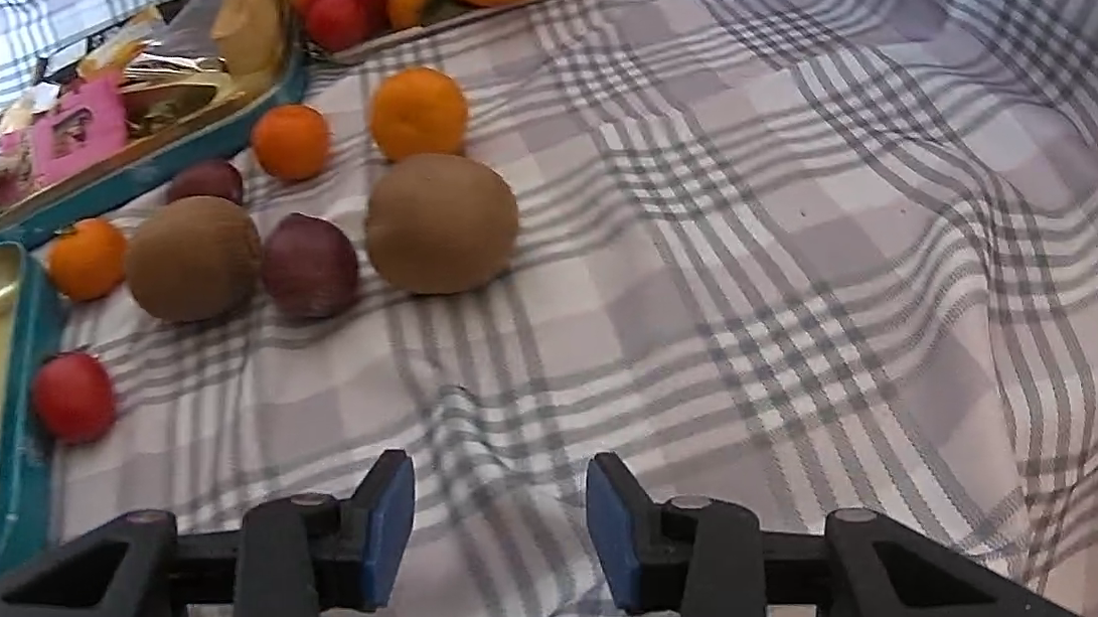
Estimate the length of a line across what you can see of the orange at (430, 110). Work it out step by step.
True size: about 4.4 cm
Edge pixels: (369, 119), (467, 106)
Apparent size = sqrt((467 - 369)^2 + (119 - 106)^2) = 99 px
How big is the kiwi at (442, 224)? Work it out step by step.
True size: about 5.3 cm
Edge pixels: (364, 224), (517, 224)
Apparent size = 517 - 364 = 153 px
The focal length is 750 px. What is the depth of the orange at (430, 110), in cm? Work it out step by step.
Distance from the camera = focal length * true size / apparent size = 750 * 4.4 / 99 = 33.3 cm
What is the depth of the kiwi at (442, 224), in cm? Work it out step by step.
Distance from the camera = focal length * true size / apparent size = 750 * 5.3 / 153 = 26.0 cm
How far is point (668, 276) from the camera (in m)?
0.246
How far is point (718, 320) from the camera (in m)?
0.231
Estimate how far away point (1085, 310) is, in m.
0.195
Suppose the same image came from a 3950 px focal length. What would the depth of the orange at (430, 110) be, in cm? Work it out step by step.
Distance from the camera = focal length * true size / apparent size = 3950 * 4.4 / 99 = 175.6 cm
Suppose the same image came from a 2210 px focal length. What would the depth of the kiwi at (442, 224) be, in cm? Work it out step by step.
Distance from the camera = focal length * true size / apparent size = 2210 * 5.3 / 153 = 76.6 cm
